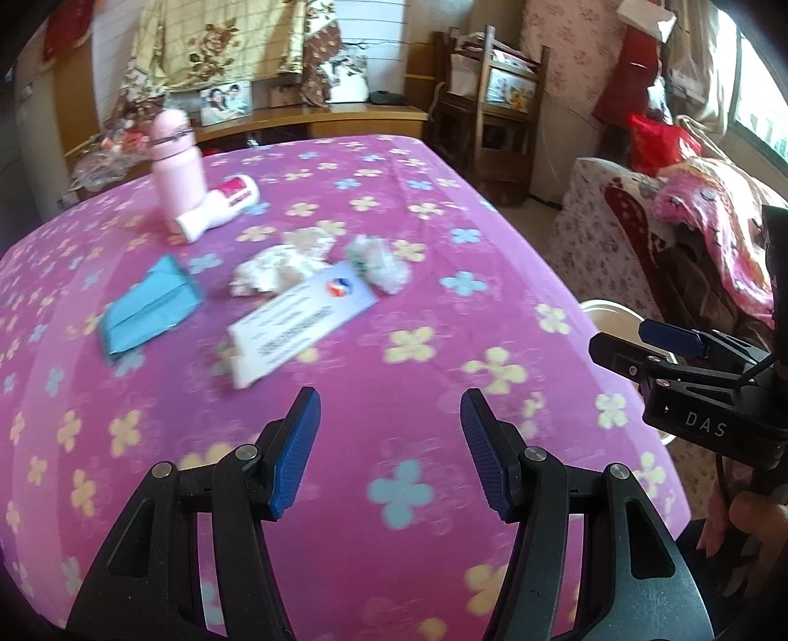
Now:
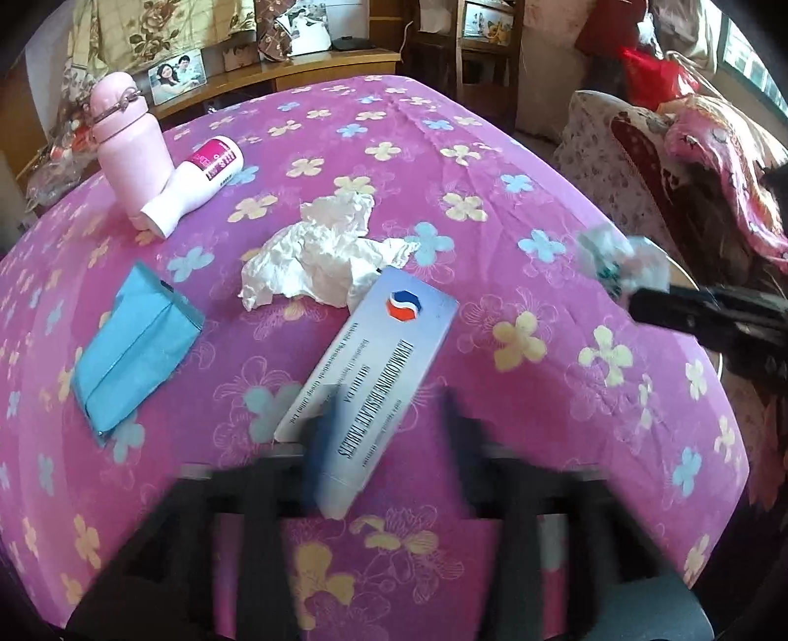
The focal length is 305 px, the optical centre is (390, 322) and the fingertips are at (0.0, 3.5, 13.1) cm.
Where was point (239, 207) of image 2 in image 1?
[246, 232]
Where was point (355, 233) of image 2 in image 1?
[316, 258]
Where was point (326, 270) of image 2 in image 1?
[288, 277]
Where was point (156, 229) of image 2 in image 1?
[185, 234]
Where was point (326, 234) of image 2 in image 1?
[296, 255]
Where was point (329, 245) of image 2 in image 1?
[295, 262]
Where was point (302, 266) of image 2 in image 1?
[275, 273]
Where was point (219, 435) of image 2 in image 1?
[192, 367]
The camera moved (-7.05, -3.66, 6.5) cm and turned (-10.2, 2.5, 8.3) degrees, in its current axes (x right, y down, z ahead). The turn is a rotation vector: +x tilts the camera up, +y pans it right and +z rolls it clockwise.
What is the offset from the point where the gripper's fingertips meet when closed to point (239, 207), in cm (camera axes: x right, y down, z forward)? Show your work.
Same point in image 1: (246, 232)
Lens distortion: too large to triangulate
Estimated depth ~ 22.9 cm
Right of the camera ~ -13.2 cm
Down from the camera ~ -10.0 cm
From the fingertips = (right, down, depth) - fingertips = (-13.2, -10.0, 22.9) - (0.0, 3.5, 13.1) = (-13.2, -13.5, 9.8) cm
Would the fingertips close on that exact spot? no
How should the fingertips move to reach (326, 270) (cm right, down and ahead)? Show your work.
Same point in image 1: (288, 277)
Lens distortion: too large to triangulate
Estimated depth ~ 16.7 cm
Right of the camera = (x - centre x) * depth / focal length = (326 - 390) * 16.7 / 305 = -3.5 cm
Down from the camera = (y - centre y) * depth / focal length = (270 - 322) * 16.7 / 305 = -2.8 cm
From the fingertips = (right, down, depth) - fingertips = (-3.5, -2.8, 16.7) - (0.0, 3.5, 13.1) = (-3.5, -6.3, 3.6) cm
Would the fingertips close on that exact spot? no
